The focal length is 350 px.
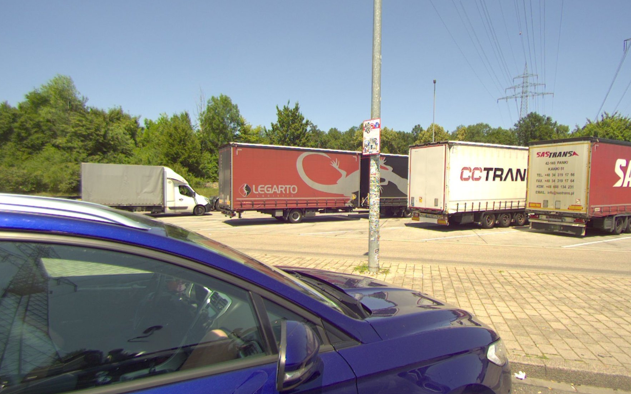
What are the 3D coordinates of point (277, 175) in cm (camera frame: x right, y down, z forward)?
(-199, -107, 1862)

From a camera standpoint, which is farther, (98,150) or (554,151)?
(98,150)

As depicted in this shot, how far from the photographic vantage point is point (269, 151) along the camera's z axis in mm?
18353

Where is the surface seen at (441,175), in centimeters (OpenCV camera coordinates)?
(566, -93, 1558)

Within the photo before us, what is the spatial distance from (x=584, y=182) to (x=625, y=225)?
4.51 metres

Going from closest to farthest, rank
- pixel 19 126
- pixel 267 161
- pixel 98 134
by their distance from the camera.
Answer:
pixel 267 161, pixel 98 134, pixel 19 126

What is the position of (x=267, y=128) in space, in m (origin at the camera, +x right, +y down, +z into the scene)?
(-6.28, -8.67, 46.83)

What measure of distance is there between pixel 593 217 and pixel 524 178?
320 centimetres

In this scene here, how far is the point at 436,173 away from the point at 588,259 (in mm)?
7902

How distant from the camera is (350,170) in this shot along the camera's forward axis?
20.8 metres

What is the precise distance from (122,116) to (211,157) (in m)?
14.5

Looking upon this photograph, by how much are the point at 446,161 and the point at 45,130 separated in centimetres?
4793

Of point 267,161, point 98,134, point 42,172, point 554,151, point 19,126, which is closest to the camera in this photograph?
point 554,151

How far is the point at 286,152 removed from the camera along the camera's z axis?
1879cm

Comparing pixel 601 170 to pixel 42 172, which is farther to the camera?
pixel 42 172

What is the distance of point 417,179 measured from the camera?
1717 cm

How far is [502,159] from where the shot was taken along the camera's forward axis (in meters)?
17.5

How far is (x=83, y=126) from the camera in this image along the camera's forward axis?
37059 millimetres

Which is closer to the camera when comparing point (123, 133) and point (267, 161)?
point (267, 161)

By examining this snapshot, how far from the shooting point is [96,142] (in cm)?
3745

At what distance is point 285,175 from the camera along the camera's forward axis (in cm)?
1889

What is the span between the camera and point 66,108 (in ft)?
143

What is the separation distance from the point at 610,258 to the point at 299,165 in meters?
13.8
